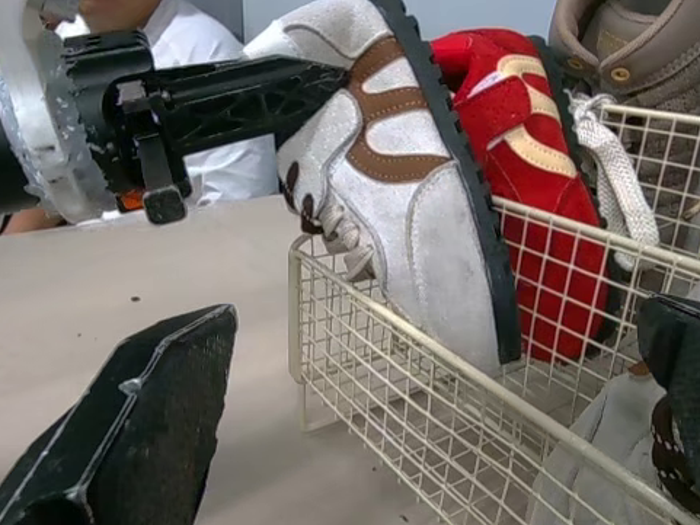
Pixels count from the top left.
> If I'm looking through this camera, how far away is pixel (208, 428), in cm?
It's 8.9 cm away.
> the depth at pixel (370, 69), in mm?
Close to 221 mm.
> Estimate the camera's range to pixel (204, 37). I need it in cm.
It's 88.1 cm away.
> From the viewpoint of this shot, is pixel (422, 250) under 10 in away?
yep
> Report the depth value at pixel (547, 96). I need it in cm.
Close to 24.1 cm.
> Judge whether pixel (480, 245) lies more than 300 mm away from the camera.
nope
